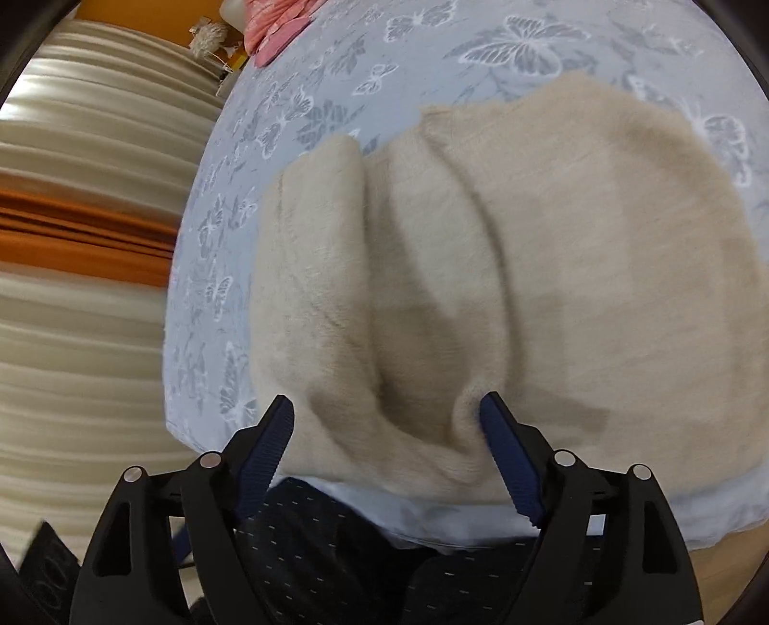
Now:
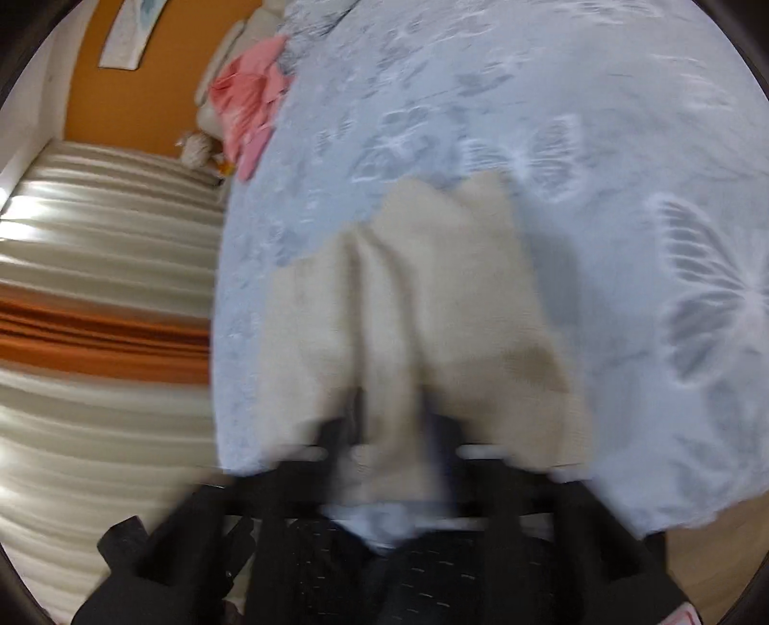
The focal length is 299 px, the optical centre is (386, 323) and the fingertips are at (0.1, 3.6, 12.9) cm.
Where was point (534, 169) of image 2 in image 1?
[714, 145]
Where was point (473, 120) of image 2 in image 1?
[641, 65]
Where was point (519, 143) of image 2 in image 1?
[698, 114]
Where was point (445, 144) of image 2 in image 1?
[606, 68]
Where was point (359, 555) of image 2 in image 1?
[381, 555]
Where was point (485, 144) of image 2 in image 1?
[659, 92]
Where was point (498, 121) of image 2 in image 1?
[672, 81]
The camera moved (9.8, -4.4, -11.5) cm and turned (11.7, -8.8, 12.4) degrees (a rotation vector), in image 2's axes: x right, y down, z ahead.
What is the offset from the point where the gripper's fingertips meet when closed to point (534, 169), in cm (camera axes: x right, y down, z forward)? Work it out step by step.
Match in image 1: (714, 145)
Lens distortion: too large to triangulate
Estimated depth ≈ 18.1 cm
Right of the camera ≈ 11.1 cm
Down from the camera ≈ -11.4 cm
From the fingertips = (right, down, depth) - fingertips = (11.1, -11.4, 18.1) - (0.1, 3.6, 12.9) = (11.0, -15.0, 5.2) cm
Between the fingers? no
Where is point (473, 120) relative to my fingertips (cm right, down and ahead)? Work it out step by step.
Match in image 1: (641, 65)
Lens distortion: too large to triangulate
Estimated depth ≈ 22.7 cm
Right of the camera ≈ 8.3 cm
Down from the camera ≈ -19.3 cm
From the fingertips = (right, down, depth) - fingertips = (8.3, -19.3, 22.7) - (0.1, 3.6, 12.9) = (8.2, -22.9, 9.8) cm
Between the fingers? no
